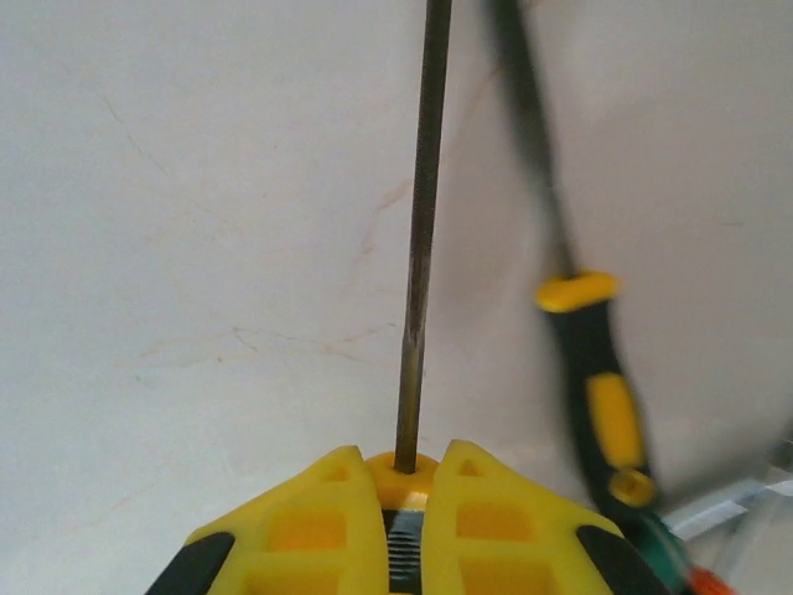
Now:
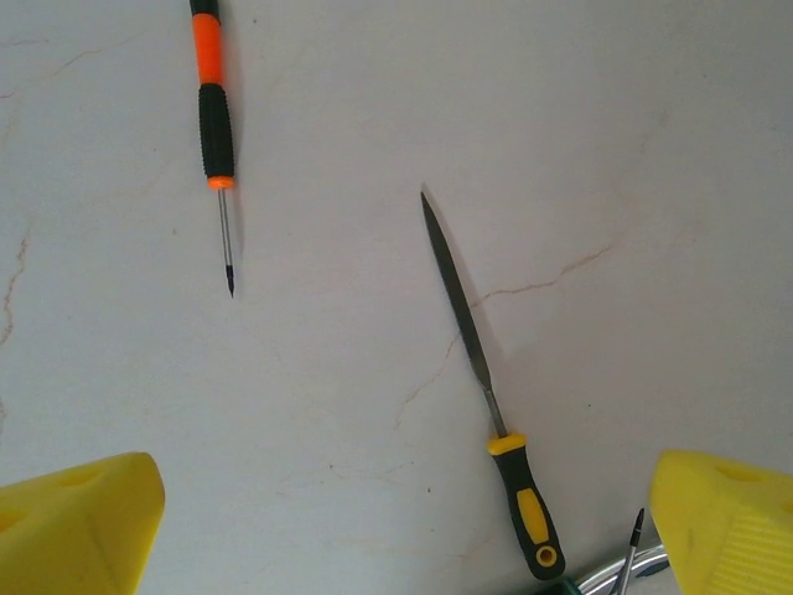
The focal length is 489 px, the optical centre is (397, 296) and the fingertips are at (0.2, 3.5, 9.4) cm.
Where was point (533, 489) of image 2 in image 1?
[621, 373]
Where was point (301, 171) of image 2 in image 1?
out of view
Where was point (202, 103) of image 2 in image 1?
out of view
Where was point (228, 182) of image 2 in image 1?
out of view
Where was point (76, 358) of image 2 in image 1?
out of view
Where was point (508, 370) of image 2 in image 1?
[593, 146]
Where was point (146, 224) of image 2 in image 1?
out of view
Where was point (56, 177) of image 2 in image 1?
out of view
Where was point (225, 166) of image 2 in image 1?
out of view
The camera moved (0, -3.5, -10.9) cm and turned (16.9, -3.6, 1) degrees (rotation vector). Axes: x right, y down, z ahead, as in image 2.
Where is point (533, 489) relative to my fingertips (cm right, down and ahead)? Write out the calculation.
Match in image 1: (621, 373)
Lens distortion: small
With the camera's turn undone = (621, 373) rotated by (-16.9, 3.6, -1) degrees = (687, 534)
Disparity in x = 687 − 533 = 154 px
Pixels from centre = 687 − 397 = 290 px
Depth = (focal length × move right − pixels from centre × move ahead) ÷ disparity = (489 × 0 − 290 × (-10.9)) ÷ 154 = (0 − (-3161)) ÷ 154 = 3161 ÷ 154 = 20.5 cm
Right of the camera = (x − centre x) × depth ÷ focal length = (533 − 397) × 20.5 ÷ 489 = 5.7 cm
Down from the camera = (y − centre y) × depth ÷ focal length = (489 − 296) × 20.5 ÷ 489 = 8.1 cm
From the fingertips = (right, down, depth) − fingertips = (5.7, 8.1, 20.5) − (0.2, 3.5, 9.4) = (5.5, 4.6, 11.1) cm
Between the fingers? no
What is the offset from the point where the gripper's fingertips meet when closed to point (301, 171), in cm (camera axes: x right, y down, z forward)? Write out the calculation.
Match in image 1: out of view, so can't triangulate
Depth by eye ≈ 22.4 cm
Right of the camera = (x − centre x) × depth ÷ focal length = (301 − 397) × 22.4 ÷ 489 = -4.4 cm
Down from the camera = (y − centre y) × depth ÷ focal length = (171 − 296) × 22.4 ÷ 489 = -5.7 cm
From the fingertips = (right, down, depth) − fingertips = (-4.4, -5.7, 22.4) − (0.2, 3.5, 9.4) = (-4.6, -9.2, 13.0) cm
Between the fingers? no
